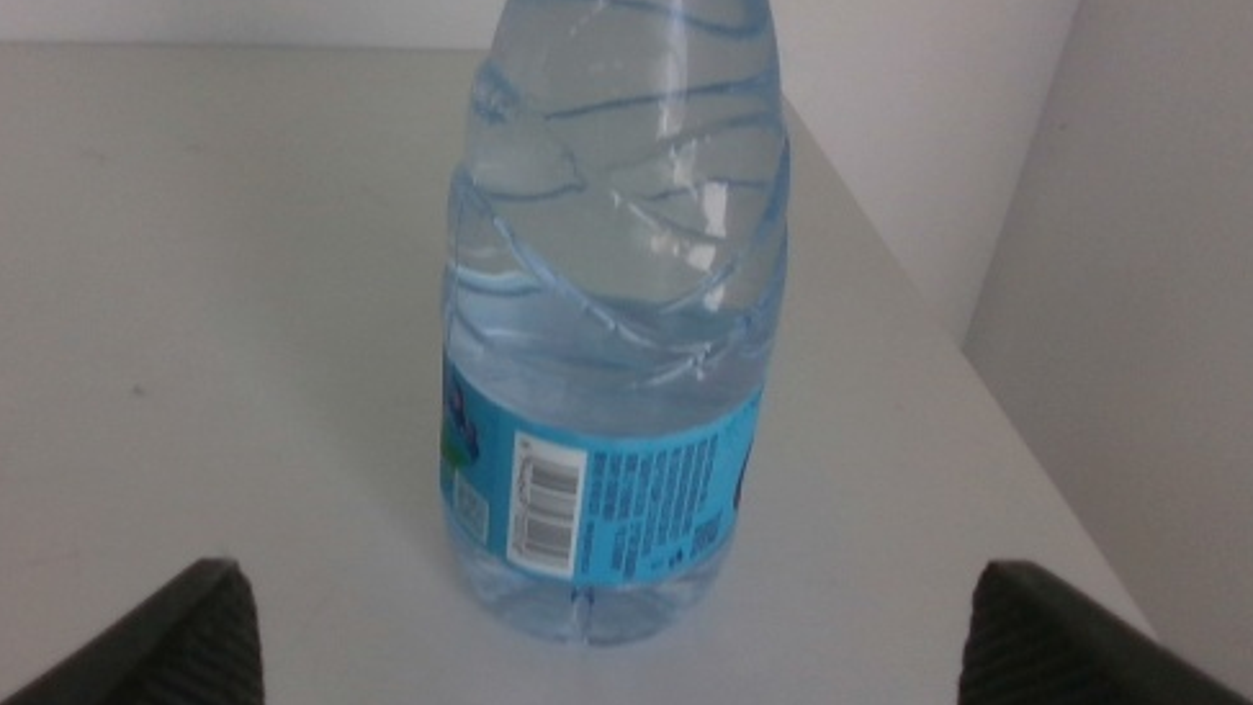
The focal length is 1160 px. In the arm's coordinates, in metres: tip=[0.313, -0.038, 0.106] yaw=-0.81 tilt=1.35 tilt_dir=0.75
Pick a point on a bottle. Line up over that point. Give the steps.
Bottle: at (652, 9)
Going straight down, the gripper lands: below the picture
Offset right in the picture ≈ 0.005 m
Offset up in the picture ≈ 0.103 m
Picture right, in the arm's axes = (cos(yaw), sin(yaw)) = (cos(-0.81), sin(-0.81)) = (0.689, -0.724)
Picture up, in the arm's axes = (-sin(yaw), cos(yaw)) = (0.724, 0.689)
Move = offset right × picture right + offset up × picture up = 0.005 × (0.689, -0.724) + 0.103 × (0.724, 0.689) = (0.078, 0.067) m
New position = tip + move = (0.313, -0.038) + (0.078, 0.067) = (0.391, 0.029) m
Length of the move = √(0.078² + 0.067²) = 0.103 m
Already lined up (within 0.02 m)? 0.103 ≥ 0.02, so no
